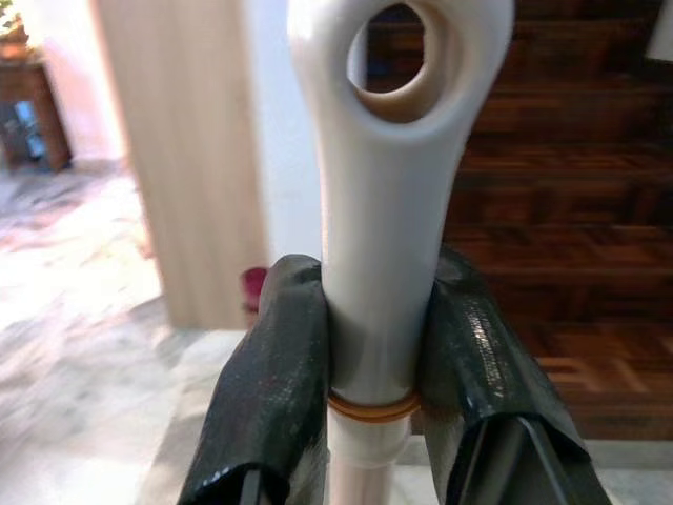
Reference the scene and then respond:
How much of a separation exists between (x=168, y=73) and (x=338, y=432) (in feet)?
3.315

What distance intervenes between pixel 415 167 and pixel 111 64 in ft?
3.549

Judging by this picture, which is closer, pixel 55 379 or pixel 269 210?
pixel 269 210

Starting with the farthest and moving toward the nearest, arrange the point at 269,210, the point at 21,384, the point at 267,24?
the point at 21,384
the point at 269,210
the point at 267,24

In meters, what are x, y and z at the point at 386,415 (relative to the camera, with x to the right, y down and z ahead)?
(0.010, 0.034, 0.089)

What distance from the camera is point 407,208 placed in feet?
0.212

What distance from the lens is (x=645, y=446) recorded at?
2.839 feet

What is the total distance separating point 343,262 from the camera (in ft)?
0.236

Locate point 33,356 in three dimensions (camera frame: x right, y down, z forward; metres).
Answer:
(-0.875, 0.305, 1.217)

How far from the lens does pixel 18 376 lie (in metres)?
1.149

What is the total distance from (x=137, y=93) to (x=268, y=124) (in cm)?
54.3

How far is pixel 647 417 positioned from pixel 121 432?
112.0cm

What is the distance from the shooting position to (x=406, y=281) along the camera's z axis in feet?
0.236

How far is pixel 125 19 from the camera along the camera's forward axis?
2.923ft

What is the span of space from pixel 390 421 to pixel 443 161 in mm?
57

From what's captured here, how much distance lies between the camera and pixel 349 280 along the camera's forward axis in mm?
72

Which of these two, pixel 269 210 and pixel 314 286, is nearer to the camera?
pixel 314 286

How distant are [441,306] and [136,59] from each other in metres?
1.052

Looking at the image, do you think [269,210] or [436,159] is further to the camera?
[269,210]

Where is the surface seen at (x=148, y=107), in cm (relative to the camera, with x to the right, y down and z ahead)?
(-43.4, -32.2, 97.2)

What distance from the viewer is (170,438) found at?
97.1 centimetres

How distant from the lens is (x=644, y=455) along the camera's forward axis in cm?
87.3

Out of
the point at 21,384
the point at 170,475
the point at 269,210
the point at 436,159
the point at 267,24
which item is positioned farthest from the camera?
the point at 21,384
